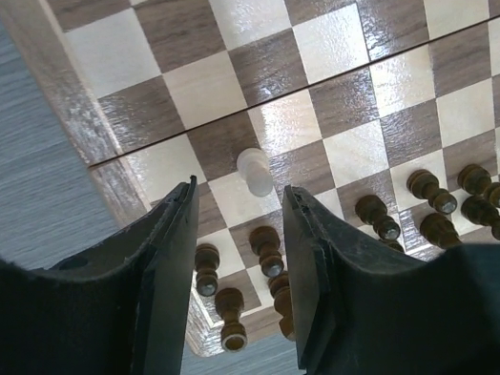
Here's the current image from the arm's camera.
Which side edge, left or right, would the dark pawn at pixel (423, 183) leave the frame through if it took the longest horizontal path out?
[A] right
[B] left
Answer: B
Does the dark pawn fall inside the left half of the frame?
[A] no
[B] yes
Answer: A
